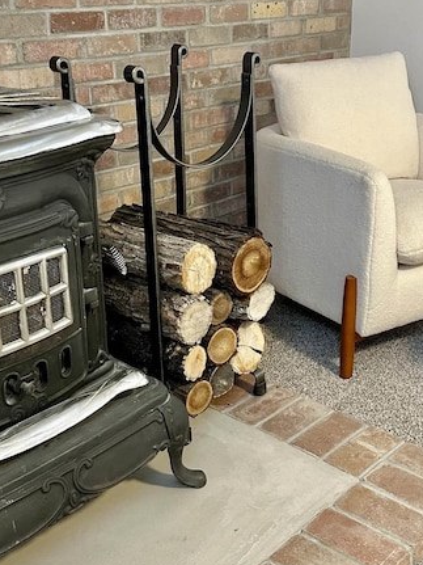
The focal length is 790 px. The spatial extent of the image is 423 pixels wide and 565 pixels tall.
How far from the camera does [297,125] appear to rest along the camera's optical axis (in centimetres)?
264

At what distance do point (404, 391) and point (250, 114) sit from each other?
0.96 meters

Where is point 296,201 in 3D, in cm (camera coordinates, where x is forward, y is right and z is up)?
(253, 27, 26)

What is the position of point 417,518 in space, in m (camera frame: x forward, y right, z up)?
(1.78, 0.46, -0.53)

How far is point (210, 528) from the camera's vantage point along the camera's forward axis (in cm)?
177

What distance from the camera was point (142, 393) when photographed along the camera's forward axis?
1810 millimetres

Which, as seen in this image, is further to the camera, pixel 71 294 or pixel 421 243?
pixel 421 243

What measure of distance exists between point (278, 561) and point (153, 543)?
0.27 meters

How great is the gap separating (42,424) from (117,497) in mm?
353

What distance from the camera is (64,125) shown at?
1.57 metres

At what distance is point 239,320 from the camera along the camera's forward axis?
2.23 metres

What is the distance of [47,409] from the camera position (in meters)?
1.68

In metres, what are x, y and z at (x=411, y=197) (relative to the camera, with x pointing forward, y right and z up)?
(2.57, 0.66, 0.28)

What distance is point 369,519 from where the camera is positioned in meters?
1.78

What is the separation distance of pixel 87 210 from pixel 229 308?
0.63 m

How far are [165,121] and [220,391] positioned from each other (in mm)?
755

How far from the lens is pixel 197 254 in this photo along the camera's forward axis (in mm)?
2060

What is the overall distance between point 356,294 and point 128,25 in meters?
1.12

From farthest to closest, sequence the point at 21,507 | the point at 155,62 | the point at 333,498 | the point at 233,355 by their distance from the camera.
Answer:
the point at 155,62, the point at 233,355, the point at 333,498, the point at 21,507

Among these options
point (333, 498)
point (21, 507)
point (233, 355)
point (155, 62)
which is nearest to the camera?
point (21, 507)

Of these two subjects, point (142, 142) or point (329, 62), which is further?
point (329, 62)

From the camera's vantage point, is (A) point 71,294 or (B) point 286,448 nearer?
(A) point 71,294

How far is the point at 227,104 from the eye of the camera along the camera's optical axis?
293cm
